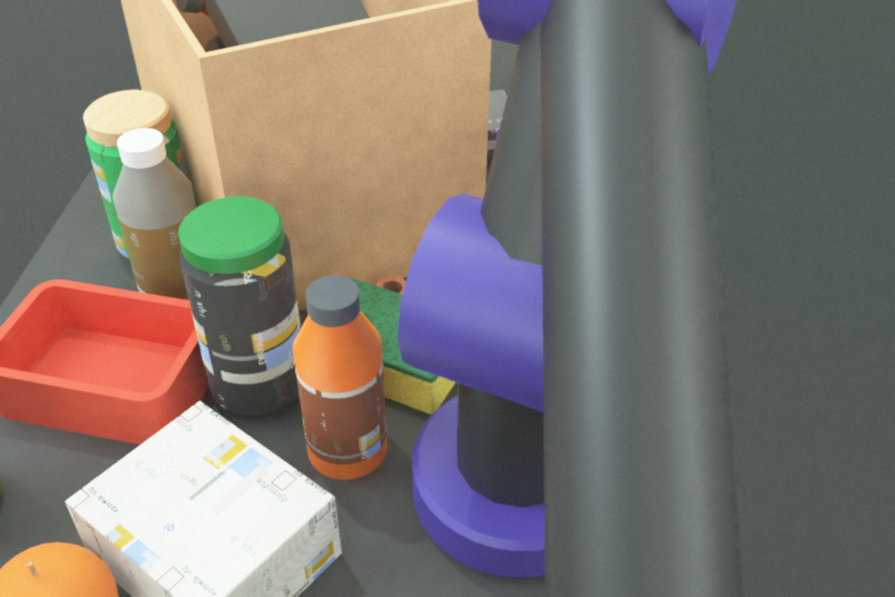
In this picture, how far from the camera is the box at x=207, y=516? Use cm. Digits only. Answer: 51.4
What is the depth value of the bottle at x=340, y=381? Use cm. Digits only. Answer: 54.4
how far is it the tray at x=100, y=354 to the jar at x=242, y=302
Use cm. Digits only. Answer: 17.4
What's the camera's distance to the tray at x=100, y=354? Use cm. Digits only. Answer: 68.2
What's the depth of the jar at x=242, y=302 in this frame? Use cm. Digits only. Answer: 57.0
the spot at x=665, y=100 vs the spot at x=209, y=502, which is further away Answer: spot at x=209, y=502
What distance separates the bottle at x=340, y=381 from the spot at x=348, y=141? Use cm. Digits only. Answer: 18.8
I need the actual distance from the box at x=207, y=516 to the spot at x=441, y=247, not the on-screen one. Use cm. Digits only. Answer: 19.9
